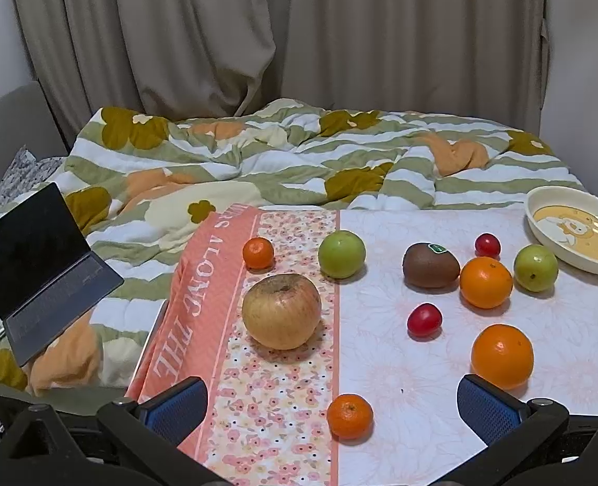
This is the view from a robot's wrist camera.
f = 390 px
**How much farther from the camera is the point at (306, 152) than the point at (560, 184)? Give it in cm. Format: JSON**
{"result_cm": 25.2}

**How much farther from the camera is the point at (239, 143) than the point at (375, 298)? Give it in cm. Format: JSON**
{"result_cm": 72.5}

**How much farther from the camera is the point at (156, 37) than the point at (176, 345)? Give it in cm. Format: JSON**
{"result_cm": 93.2}

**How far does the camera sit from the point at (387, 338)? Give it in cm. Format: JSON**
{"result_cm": 35.5}

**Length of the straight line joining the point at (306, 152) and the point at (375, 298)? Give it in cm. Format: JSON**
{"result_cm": 82.8}

